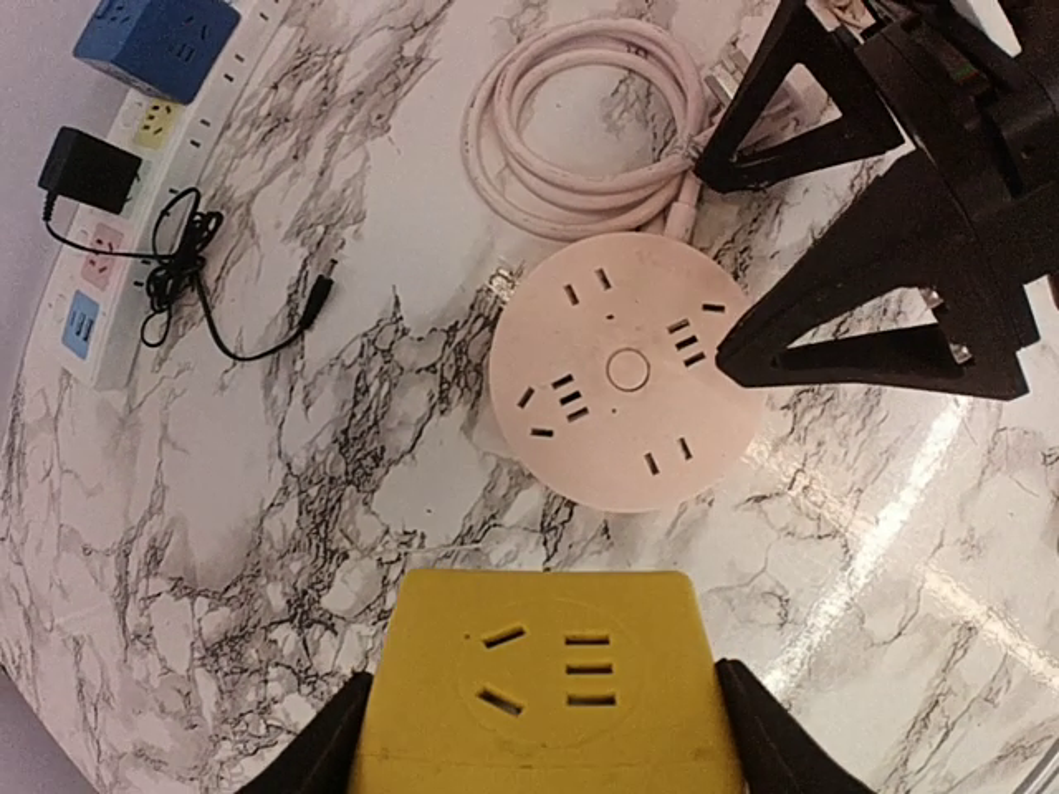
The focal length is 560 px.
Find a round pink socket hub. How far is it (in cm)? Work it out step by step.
Position in the image: (616, 404)
Opposite edges: (602, 235), (645, 510)
Apparent size = sqrt((645 - 602)^2 + (510 - 235)^2) = 278 px
Real size ≈ 10.0 cm
Distance = focal length * real size / apparent size = 560 * 10.0 / 278 = 20.1 cm
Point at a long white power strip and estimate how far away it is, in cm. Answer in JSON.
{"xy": [93, 310], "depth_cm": 24.4}
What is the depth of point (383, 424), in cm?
24.1
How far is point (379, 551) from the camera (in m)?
0.24
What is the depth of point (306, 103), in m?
0.25
